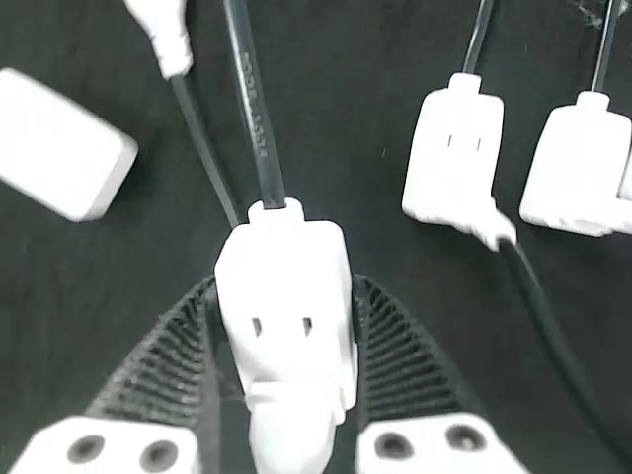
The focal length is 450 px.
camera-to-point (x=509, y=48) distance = 18.8 cm
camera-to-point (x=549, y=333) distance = 20.7 cm
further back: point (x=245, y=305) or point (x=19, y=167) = point (x=19, y=167)
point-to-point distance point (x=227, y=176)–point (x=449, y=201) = 8.8 cm
